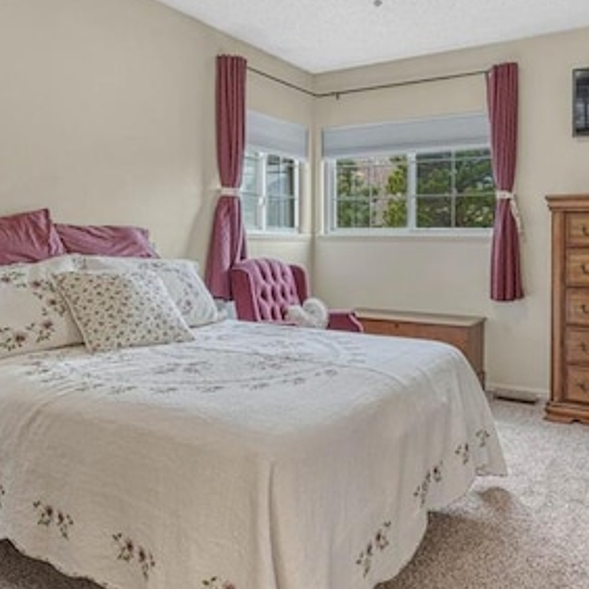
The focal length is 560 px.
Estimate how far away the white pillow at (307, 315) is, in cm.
340.0
